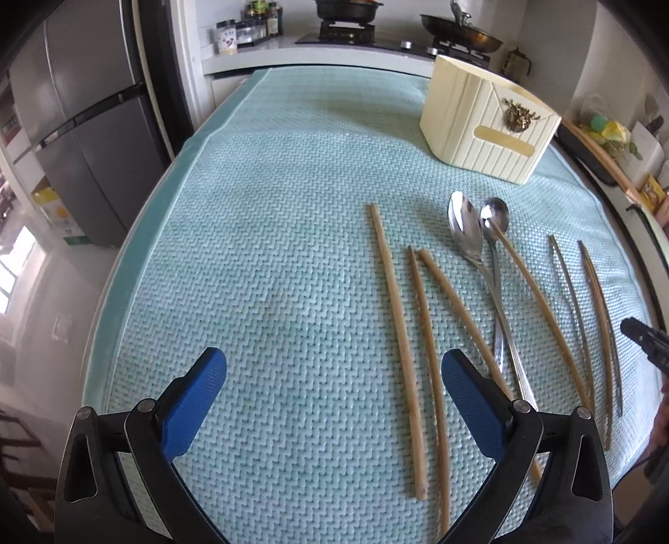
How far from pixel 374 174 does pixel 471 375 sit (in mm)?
227

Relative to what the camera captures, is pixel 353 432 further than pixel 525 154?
No

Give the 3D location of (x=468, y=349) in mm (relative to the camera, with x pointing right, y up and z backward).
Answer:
(97, -52, -161)

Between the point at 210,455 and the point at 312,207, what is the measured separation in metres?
0.209

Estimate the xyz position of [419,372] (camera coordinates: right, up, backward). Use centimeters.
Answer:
(5.6, -6.2, -15.4)

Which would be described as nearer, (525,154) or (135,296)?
(135,296)

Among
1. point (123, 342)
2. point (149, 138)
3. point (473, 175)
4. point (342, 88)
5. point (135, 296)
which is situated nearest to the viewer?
point (123, 342)

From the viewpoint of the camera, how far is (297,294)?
0.179 m

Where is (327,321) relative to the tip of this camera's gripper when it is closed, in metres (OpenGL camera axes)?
(-0.003, 0.005, -0.040)

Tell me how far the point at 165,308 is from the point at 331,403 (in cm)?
13.8

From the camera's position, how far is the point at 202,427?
0.412 ft

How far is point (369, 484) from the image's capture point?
114mm

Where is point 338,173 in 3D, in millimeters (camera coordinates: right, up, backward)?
(6, 107, -253)

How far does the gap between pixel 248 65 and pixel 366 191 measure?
23.34 inches

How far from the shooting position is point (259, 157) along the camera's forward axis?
26.4 cm

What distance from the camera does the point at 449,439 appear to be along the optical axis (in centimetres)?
12.8

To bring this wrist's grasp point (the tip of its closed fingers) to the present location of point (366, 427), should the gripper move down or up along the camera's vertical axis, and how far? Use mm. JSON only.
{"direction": "down", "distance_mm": 55}

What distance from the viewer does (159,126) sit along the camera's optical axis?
1.810 feet

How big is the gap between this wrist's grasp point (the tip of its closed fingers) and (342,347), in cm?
3.3

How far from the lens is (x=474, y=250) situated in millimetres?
198

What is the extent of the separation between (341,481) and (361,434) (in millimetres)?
32

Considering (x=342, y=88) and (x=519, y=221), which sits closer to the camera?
(x=519, y=221)

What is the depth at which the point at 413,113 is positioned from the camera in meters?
0.360

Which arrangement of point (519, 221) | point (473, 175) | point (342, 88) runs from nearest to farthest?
point (519, 221), point (473, 175), point (342, 88)

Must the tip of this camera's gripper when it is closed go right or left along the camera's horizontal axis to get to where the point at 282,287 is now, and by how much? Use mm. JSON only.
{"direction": "left", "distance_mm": 35}

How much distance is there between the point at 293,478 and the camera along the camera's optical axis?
115 mm

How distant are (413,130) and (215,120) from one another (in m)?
0.304
